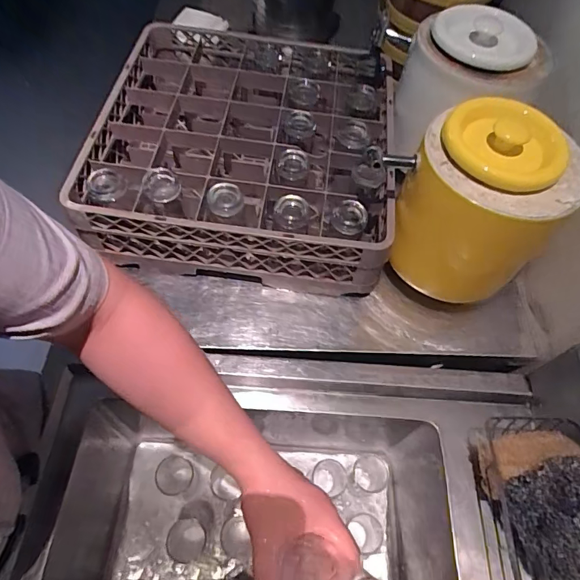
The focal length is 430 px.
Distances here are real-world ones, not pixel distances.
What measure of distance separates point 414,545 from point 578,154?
2.283 ft

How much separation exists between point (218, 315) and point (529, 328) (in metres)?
0.503

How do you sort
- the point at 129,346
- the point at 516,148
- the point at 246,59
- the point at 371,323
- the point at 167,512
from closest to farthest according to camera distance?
the point at 129,346
the point at 516,148
the point at 371,323
the point at 167,512
the point at 246,59

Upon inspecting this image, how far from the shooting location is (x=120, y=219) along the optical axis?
629mm

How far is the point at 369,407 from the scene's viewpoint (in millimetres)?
632

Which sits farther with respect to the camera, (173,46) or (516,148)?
(173,46)

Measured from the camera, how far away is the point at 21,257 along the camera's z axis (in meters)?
0.290

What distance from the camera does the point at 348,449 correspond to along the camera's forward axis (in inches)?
33.74

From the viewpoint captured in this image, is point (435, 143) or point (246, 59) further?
point (246, 59)

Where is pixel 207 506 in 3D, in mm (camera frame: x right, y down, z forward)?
(-157, 412, 814)

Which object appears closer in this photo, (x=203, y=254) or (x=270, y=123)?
(x=203, y=254)

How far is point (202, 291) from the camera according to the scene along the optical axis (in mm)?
728

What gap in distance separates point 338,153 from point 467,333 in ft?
1.227

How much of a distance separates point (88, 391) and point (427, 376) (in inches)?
20.14

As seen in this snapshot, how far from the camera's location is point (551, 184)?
1.729ft

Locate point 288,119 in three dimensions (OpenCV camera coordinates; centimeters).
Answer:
(-0.3, -30.6, 76.8)

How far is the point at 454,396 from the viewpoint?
0.644 meters

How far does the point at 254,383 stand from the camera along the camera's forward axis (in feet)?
2.075

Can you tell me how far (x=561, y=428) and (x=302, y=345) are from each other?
370 millimetres

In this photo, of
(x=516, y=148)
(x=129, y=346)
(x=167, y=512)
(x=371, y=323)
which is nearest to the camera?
(x=129, y=346)

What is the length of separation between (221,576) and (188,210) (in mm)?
649

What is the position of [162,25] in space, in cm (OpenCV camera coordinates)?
(-27.6, -57.3, 92.5)

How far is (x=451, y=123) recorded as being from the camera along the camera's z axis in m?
0.530
